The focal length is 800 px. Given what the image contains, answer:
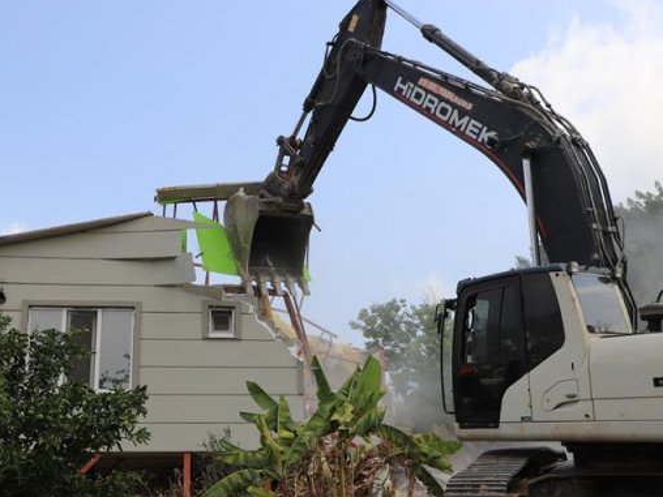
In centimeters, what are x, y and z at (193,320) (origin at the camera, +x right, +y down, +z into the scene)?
(-222, 115, 1274)

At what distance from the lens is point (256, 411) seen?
1253cm

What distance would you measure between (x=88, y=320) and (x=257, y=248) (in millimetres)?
3346

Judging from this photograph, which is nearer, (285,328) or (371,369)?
(371,369)

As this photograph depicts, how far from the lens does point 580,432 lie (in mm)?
7364

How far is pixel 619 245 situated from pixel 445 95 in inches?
112

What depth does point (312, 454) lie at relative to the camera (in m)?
7.58

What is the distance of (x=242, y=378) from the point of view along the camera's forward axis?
12656 mm

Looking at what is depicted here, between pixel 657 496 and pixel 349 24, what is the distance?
310 inches

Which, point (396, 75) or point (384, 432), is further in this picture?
point (396, 75)

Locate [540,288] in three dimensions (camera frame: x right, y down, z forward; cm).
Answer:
(202, 39, 785)

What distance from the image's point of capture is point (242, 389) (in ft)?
41.4

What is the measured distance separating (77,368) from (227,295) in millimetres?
2668

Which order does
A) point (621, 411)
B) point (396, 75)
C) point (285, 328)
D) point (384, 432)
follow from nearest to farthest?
point (621, 411)
point (384, 432)
point (396, 75)
point (285, 328)

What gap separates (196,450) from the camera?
1240 centimetres

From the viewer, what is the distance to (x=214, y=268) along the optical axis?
14335 mm

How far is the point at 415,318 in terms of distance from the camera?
119 ft

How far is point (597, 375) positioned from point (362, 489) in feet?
9.01

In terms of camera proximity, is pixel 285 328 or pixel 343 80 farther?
pixel 285 328

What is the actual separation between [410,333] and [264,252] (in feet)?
73.0

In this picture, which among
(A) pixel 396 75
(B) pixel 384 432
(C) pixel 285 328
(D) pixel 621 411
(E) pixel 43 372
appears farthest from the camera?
(C) pixel 285 328

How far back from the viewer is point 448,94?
33.0ft

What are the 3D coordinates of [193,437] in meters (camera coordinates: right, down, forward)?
(-2.16, 2.96, 12.33)
